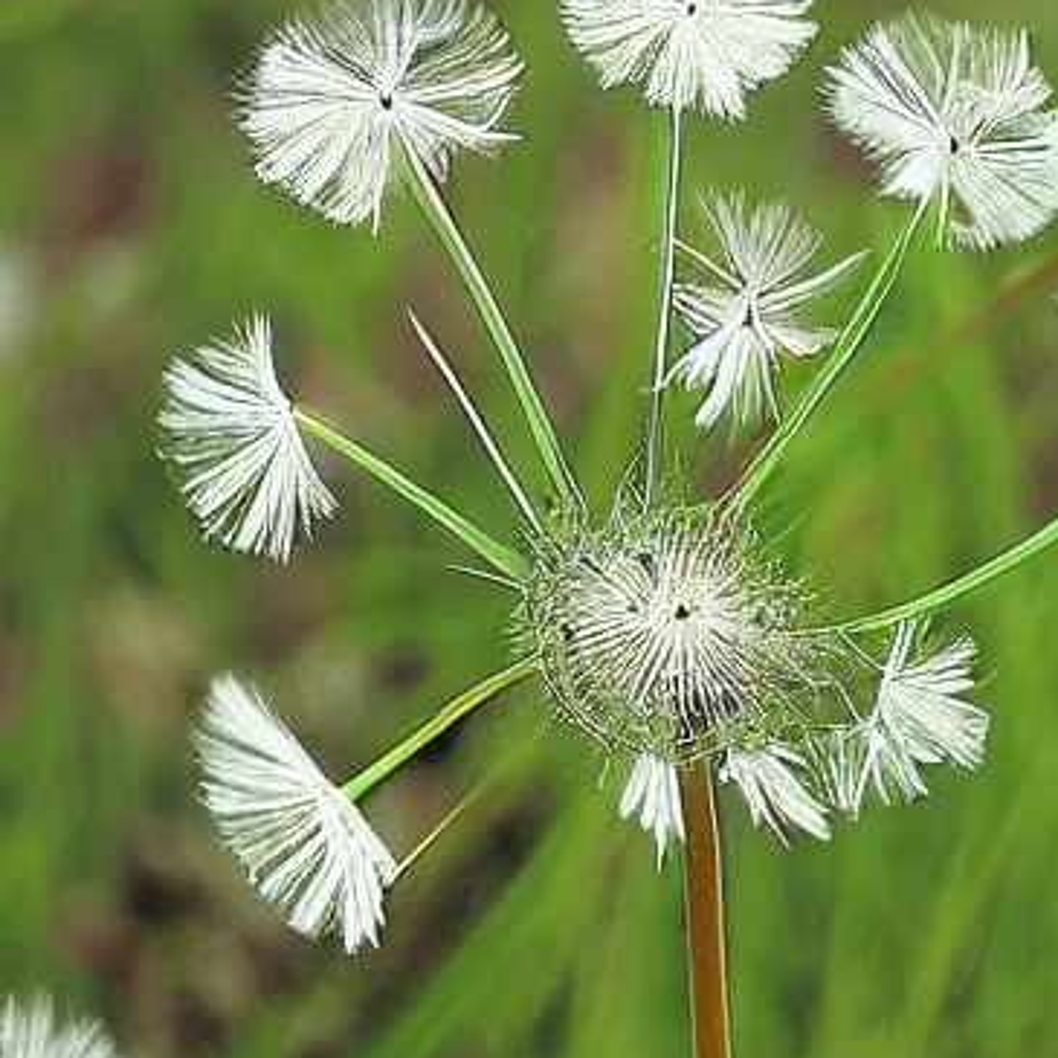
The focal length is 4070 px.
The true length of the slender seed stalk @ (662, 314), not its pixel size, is 0.7 in.
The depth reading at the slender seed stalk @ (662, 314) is 7.1 in.
